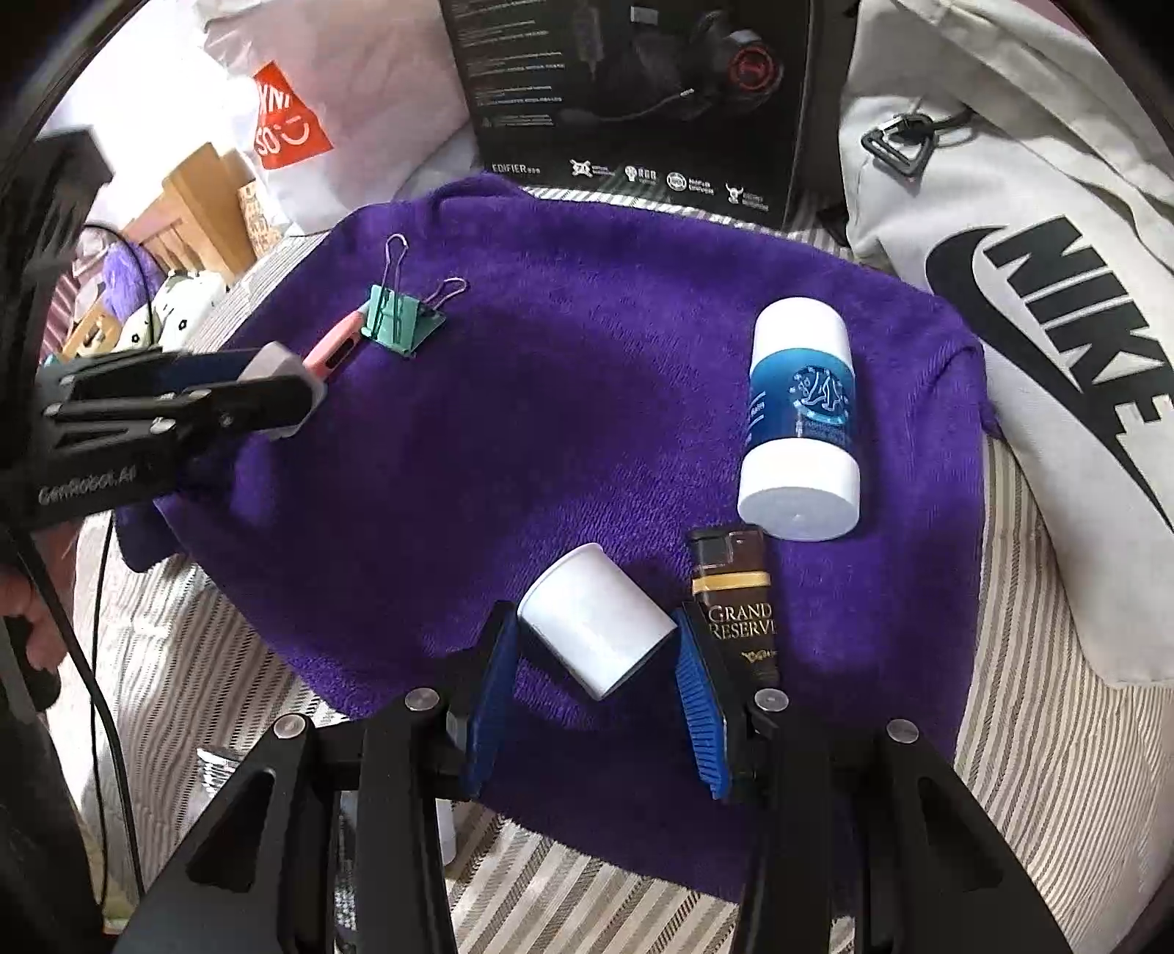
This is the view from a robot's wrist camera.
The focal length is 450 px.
Question: How far does the blue-and-white bottle lie from the point of view of this shot? Answer in inches.
Answer: 4.4 in.

Question: Would you say the small white cup is wider than 0.6 in? Reply YES or NO.
Answer: YES.

Question: Calculate the distance from the small white cup at column 595, row 624 to the dark lighter at column 737, row 616. Answer in inches.
Answer: 1.6 in.

Question: What distance is the small white cup from the camera at? Answer in inches.
Answer: 4.1 in.

